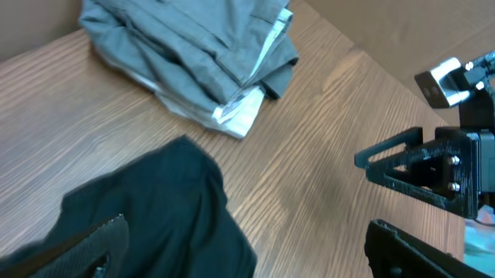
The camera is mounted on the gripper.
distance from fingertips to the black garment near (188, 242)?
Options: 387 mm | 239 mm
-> 239 mm
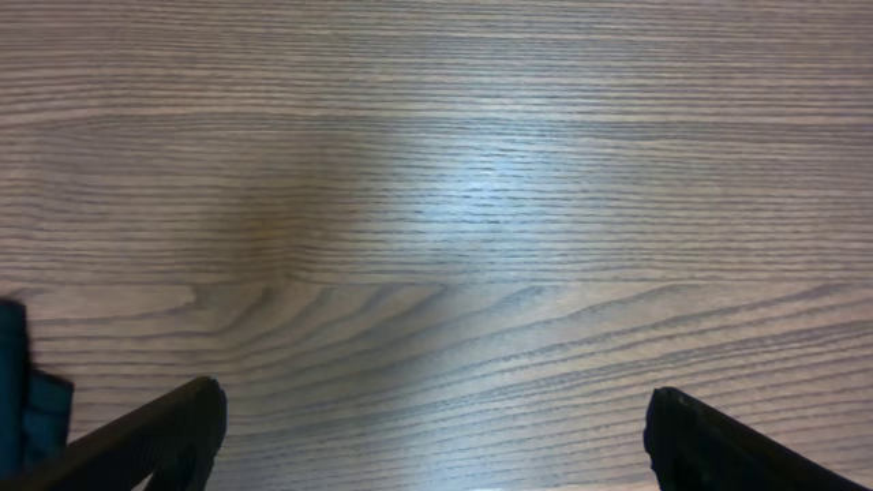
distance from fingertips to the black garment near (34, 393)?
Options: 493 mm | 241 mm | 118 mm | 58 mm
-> 241 mm
